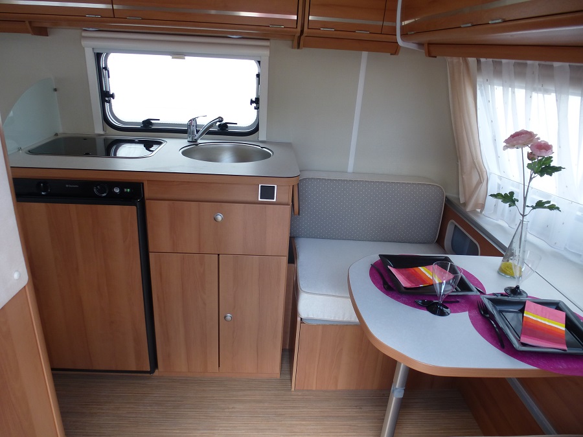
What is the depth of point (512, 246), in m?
1.167
